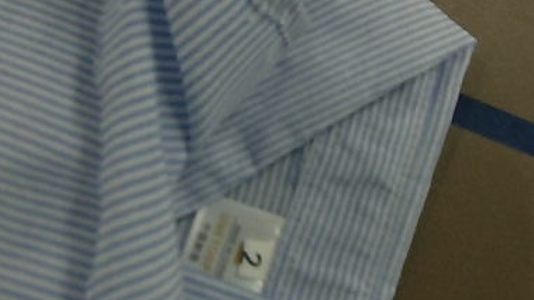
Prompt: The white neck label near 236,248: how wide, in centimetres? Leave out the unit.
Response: 2.4

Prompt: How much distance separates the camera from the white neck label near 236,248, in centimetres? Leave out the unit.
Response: 17.7

